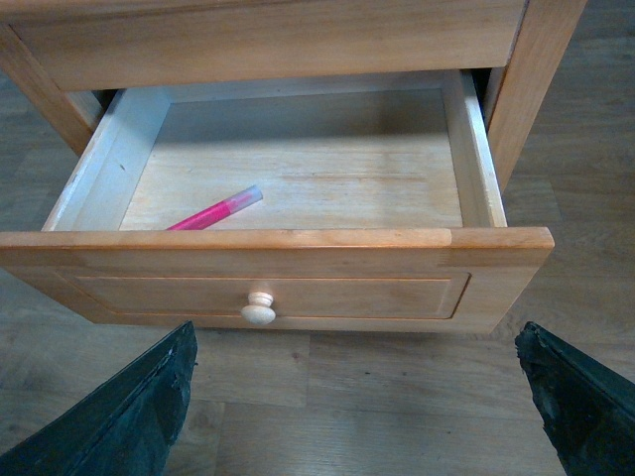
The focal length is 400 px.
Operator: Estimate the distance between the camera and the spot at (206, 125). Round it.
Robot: 47 cm
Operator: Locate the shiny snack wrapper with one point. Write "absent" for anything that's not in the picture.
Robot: absent
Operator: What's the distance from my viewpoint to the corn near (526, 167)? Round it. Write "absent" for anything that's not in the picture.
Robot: absent
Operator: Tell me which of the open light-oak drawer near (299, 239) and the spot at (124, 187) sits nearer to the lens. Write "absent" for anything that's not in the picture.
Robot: the open light-oak drawer near (299, 239)
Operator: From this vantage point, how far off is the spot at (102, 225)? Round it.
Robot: 37 cm
